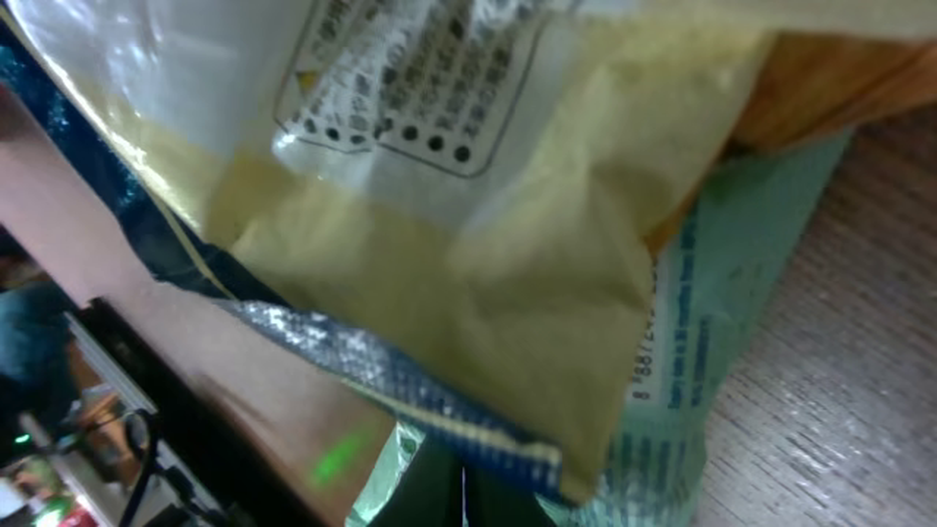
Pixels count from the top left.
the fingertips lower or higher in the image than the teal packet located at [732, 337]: lower
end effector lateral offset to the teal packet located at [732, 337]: right: 4.7cm
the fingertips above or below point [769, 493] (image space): above
